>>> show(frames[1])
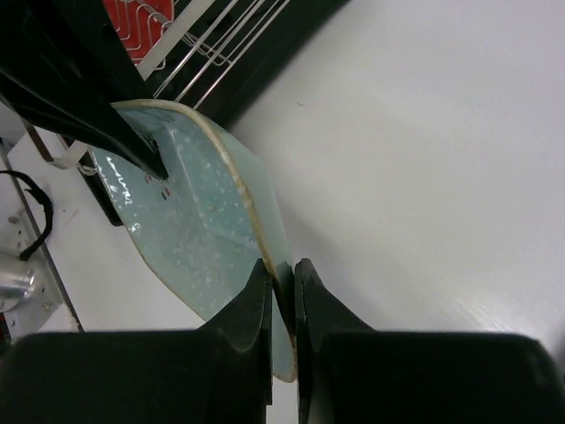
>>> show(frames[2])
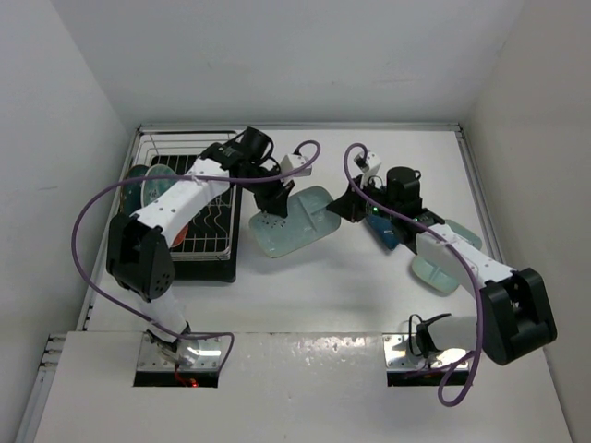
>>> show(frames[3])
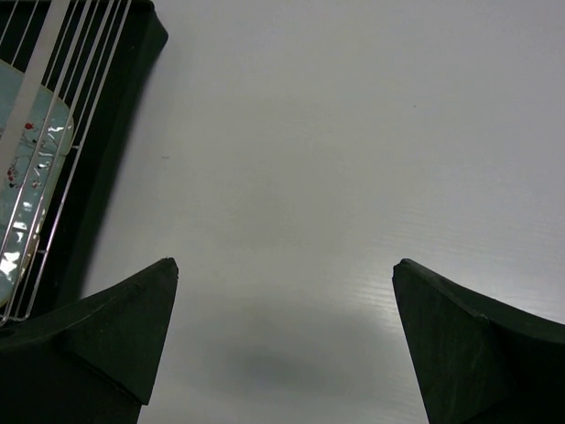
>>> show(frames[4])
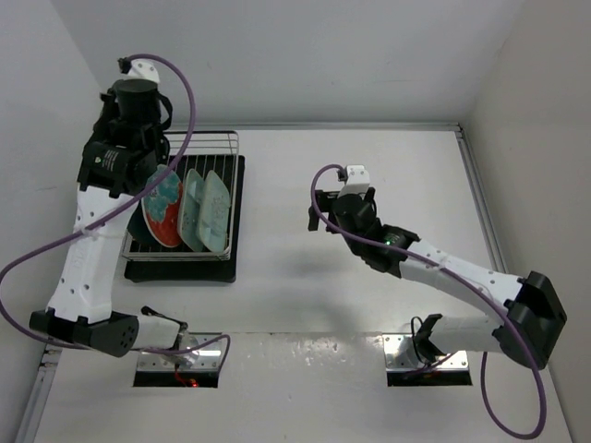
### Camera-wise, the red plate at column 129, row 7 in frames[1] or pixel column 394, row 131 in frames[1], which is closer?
pixel column 394, row 131 in frames[1]

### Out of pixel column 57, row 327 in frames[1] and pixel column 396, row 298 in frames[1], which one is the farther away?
pixel column 57, row 327 in frames[1]

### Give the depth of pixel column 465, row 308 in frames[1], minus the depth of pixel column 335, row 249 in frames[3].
-6.7 centimetres

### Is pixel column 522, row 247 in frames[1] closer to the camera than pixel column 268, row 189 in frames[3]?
yes

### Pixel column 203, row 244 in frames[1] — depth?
17.2 centimetres

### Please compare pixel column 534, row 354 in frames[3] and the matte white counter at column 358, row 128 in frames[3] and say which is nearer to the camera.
pixel column 534, row 354 in frames[3]

